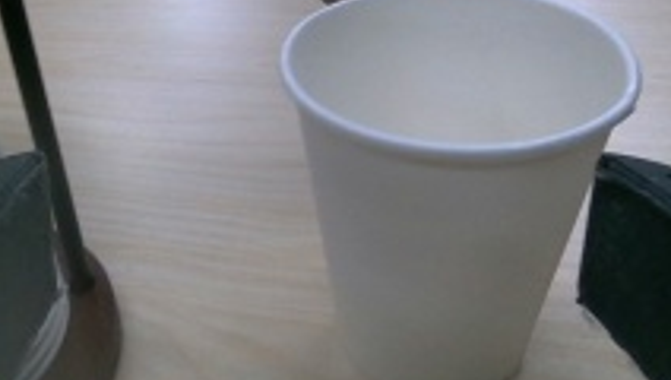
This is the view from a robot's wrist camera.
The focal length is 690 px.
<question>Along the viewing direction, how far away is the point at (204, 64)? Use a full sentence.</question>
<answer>The camera sees the point at (204, 64) at a depth of 342 mm.</answer>
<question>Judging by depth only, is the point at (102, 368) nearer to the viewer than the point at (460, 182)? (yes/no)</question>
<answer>no</answer>
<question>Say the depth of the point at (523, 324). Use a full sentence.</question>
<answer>Along the camera's viewing axis, the point at (523, 324) is 176 mm out.</answer>
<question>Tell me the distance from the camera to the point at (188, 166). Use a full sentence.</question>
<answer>The estimated depth of the point at (188, 166) from the camera is 276 mm.</answer>
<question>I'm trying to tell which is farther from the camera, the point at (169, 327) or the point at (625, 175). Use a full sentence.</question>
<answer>Given the point at (169, 327) and the point at (625, 175), the farther one from the lens is the point at (169, 327).</answer>
